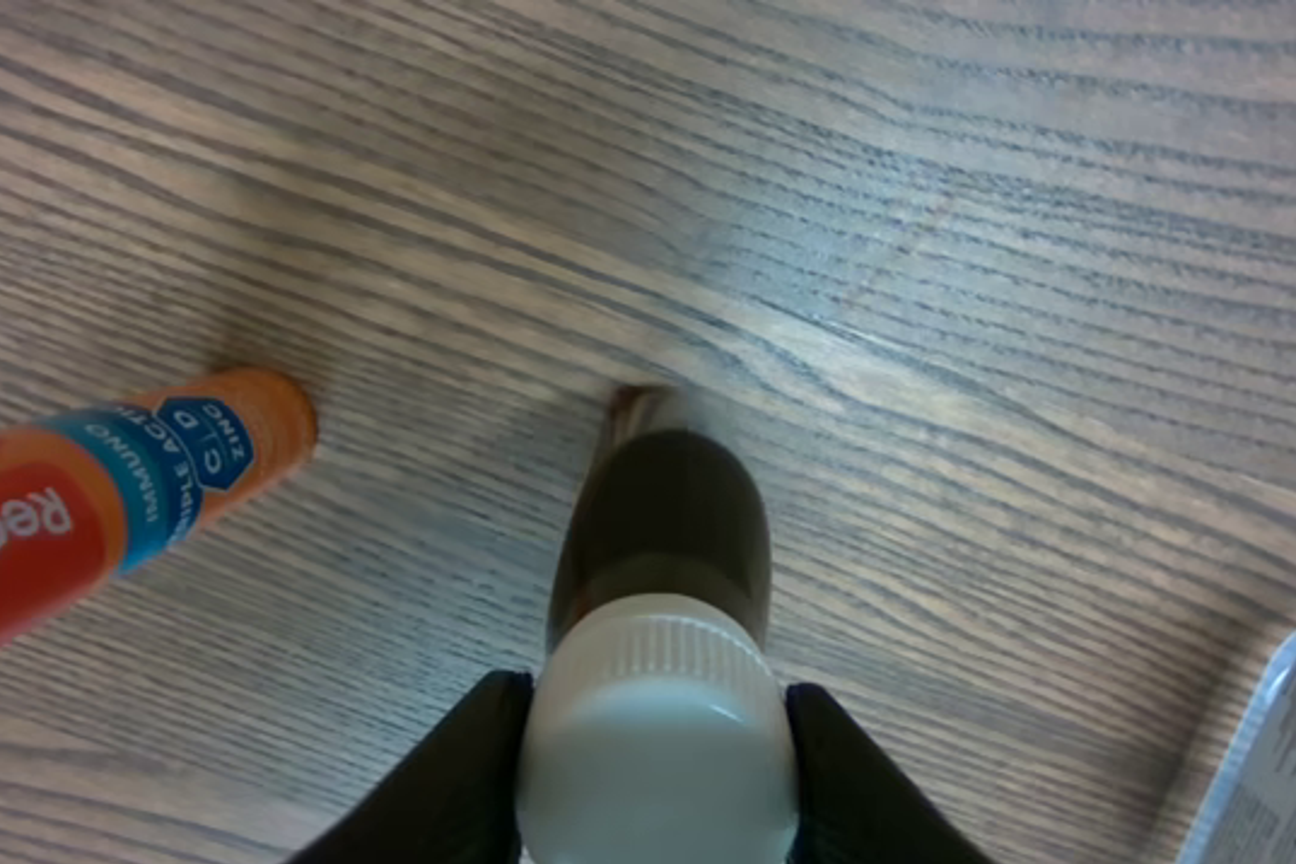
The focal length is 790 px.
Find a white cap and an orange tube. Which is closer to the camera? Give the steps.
White cap: at (657, 749), depth ≈ 7.7 cm
Orange tube: at (30, 510), depth ≈ 10.3 cm
Depths: 7.7 < 10.3
Closer to the camera: white cap
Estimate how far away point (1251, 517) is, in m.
0.187
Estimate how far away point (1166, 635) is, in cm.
19.3
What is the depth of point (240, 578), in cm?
19.0
